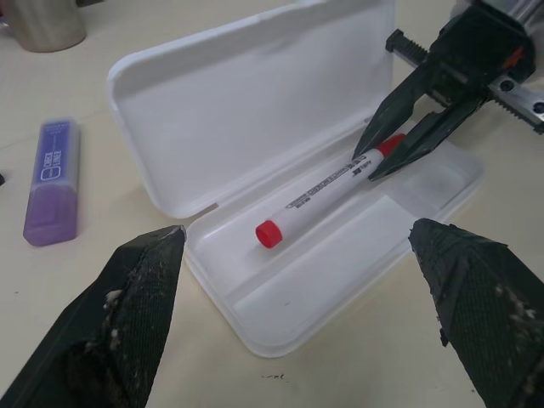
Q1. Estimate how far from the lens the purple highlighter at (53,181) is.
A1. 22.1cm

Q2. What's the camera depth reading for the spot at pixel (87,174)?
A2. 24.6cm

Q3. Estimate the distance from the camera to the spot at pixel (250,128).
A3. 20.2cm

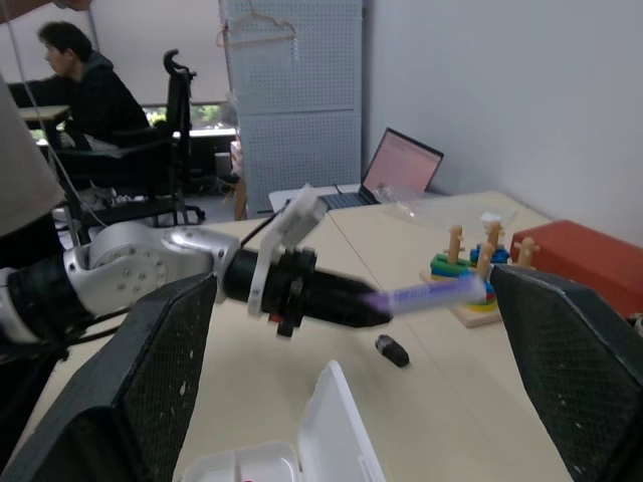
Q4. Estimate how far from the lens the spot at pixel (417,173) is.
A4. 102.3cm

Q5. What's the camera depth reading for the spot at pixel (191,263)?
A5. 30.9cm

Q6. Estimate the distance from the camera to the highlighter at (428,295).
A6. 32.3cm

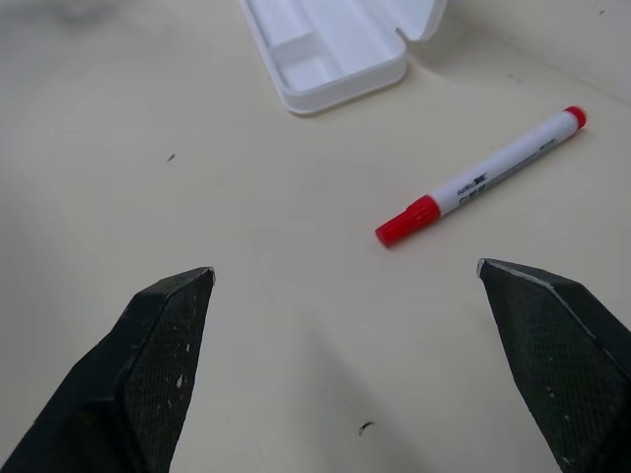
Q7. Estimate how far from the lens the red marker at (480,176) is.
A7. 19.6cm

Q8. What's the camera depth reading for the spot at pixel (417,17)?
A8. 25.8cm

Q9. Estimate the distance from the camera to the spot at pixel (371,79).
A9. 25.3cm

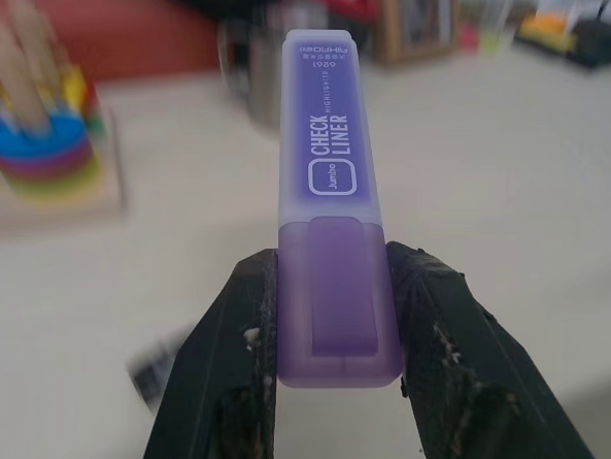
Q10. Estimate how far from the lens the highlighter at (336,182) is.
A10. 11.4cm

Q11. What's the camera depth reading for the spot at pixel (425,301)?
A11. 7.5cm

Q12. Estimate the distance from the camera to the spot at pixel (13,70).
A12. 20.1cm

